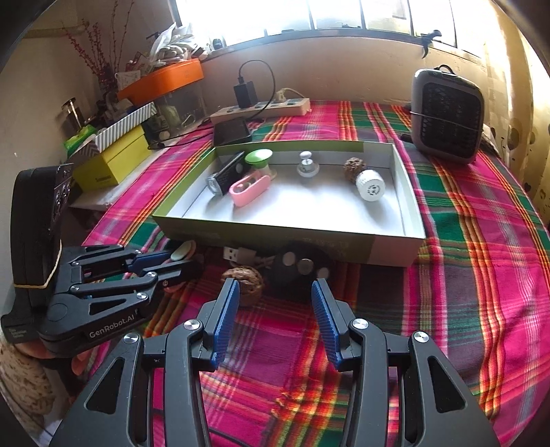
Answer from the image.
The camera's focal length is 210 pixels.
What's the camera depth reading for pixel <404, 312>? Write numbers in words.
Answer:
five inches
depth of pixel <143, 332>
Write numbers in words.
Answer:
six inches
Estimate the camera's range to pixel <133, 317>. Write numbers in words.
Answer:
four inches
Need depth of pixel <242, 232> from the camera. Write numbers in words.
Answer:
six inches
